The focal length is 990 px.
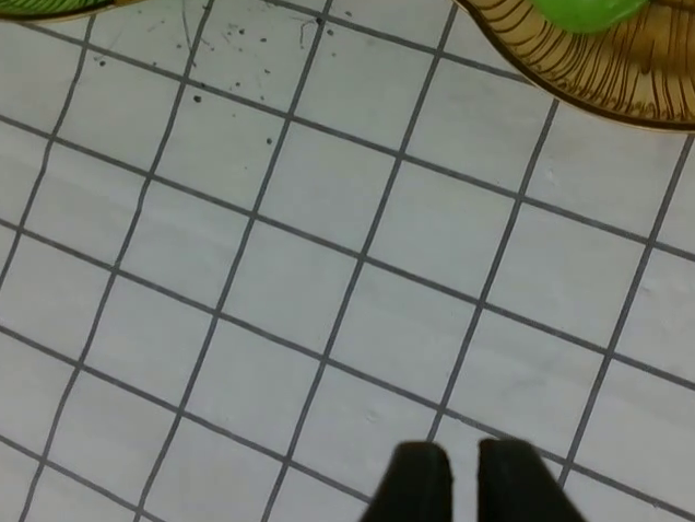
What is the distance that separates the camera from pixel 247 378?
0.381 m

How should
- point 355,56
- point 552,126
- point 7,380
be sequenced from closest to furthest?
point 552,126, point 355,56, point 7,380

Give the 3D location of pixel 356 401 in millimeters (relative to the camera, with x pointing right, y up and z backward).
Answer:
(3, -52, -366)

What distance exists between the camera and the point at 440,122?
36.6 centimetres

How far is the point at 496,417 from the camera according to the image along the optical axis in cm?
34.8

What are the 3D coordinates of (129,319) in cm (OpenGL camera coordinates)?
(-8.5, -2.3, -40.0)

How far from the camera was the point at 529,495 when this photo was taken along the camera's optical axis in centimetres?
9.8

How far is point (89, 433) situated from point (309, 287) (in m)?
0.108

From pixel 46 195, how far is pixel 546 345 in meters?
0.214

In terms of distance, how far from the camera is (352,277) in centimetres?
37.1

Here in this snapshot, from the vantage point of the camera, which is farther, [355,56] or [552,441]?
[355,56]

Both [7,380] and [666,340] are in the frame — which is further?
[7,380]

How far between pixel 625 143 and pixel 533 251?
0.162 feet

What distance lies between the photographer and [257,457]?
1.235 ft

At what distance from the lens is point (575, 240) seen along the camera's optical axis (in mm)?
344

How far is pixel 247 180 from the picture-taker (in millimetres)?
388

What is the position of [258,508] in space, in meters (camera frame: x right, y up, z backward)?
(-0.033, -0.092, -0.374)

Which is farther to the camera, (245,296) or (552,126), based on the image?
(245,296)

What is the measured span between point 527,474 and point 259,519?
0.934ft

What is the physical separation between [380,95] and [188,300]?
4.28 inches

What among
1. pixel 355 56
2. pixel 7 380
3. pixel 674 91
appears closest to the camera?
pixel 674 91

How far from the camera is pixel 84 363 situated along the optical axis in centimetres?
40.5

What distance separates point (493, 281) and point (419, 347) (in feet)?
0.119
